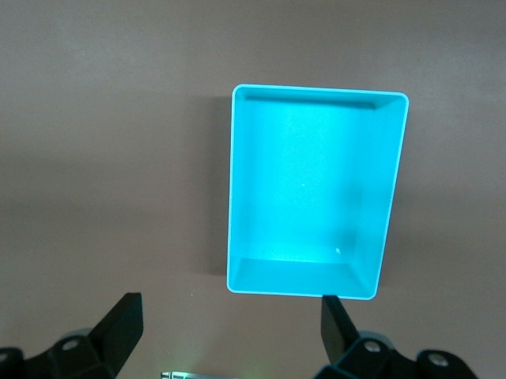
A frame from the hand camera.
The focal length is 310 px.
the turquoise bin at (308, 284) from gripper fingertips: 0.379 m
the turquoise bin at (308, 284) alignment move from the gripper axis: right by 0.105 m and down by 0.139 m
